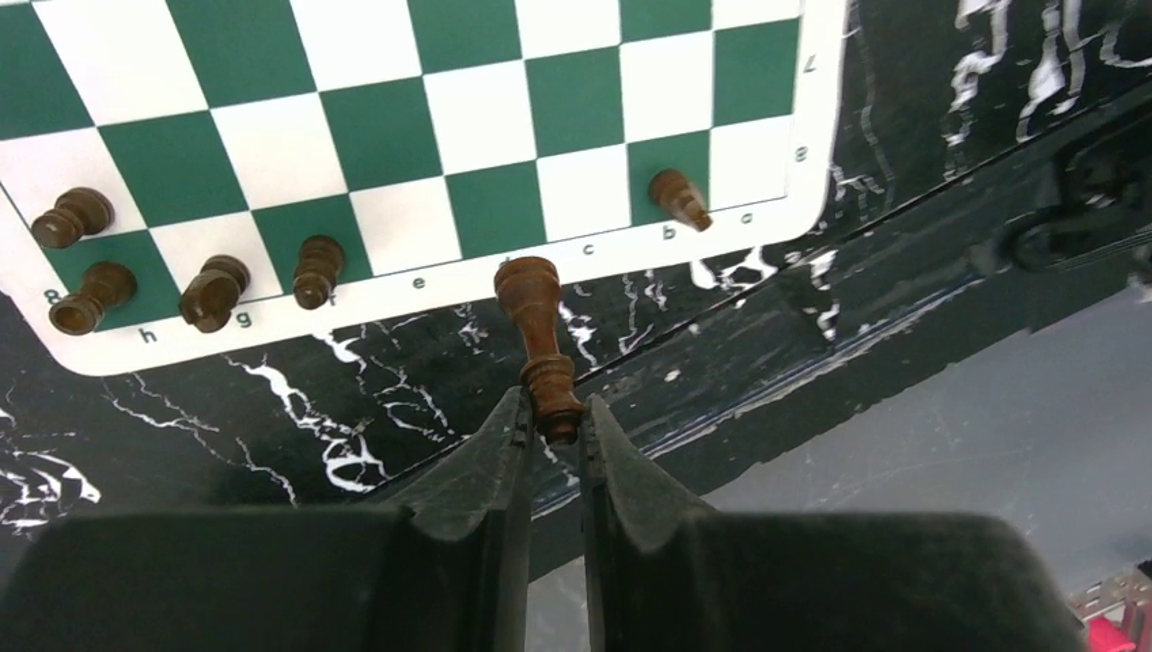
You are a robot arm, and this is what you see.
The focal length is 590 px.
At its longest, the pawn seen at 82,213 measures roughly 2.6 cm.
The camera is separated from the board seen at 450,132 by 22.1 cm.
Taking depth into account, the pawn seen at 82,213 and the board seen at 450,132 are 12.9 cm apart.
